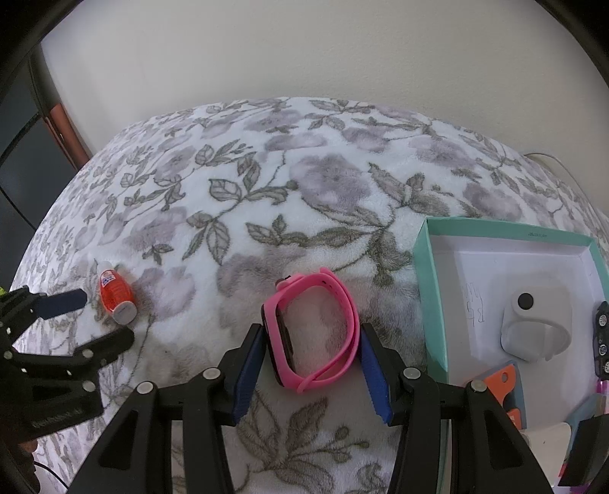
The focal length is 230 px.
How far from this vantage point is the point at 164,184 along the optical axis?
0.713 feet

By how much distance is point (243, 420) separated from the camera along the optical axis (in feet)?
0.340

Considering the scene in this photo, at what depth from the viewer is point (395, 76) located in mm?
233

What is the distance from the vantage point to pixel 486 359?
0.101 metres

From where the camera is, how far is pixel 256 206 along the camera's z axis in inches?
6.97

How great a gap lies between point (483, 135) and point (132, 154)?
570 mm

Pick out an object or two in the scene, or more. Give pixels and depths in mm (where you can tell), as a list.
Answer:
- pink watch (312, 334): 125 mm
- teal box (426, 296): 114 mm
- white stand (533, 326)

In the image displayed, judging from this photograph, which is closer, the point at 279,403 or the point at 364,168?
the point at 279,403

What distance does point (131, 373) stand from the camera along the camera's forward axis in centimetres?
11.8

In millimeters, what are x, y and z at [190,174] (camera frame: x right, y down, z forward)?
(-129, -101, 217)

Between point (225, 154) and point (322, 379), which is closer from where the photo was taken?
point (322, 379)

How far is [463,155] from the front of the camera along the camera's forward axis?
193 millimetres

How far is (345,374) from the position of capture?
0.112m

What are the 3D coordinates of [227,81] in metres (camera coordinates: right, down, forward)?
(-0.154, -0.352, 0.319)

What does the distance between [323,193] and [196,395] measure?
0.519 feet

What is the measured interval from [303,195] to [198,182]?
0.379 ft

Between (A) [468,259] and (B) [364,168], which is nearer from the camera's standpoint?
(A) [468,259]

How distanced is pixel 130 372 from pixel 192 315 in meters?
0.069
